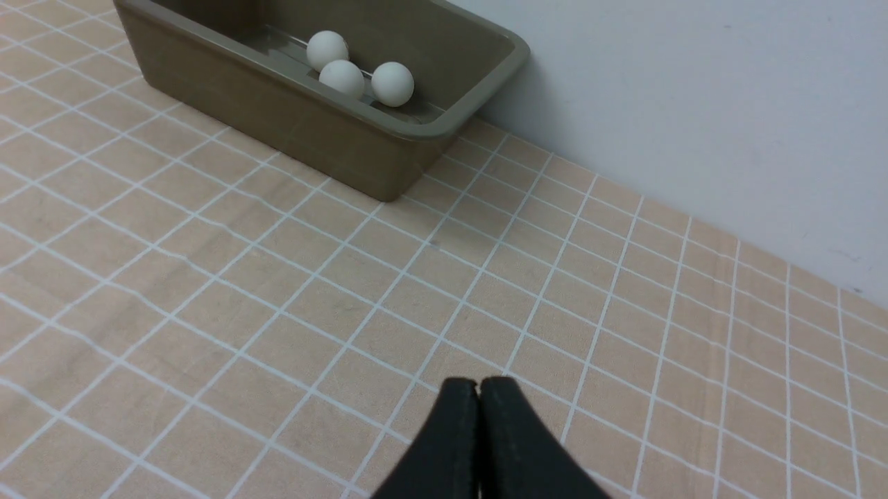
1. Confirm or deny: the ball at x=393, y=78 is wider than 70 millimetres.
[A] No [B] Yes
A
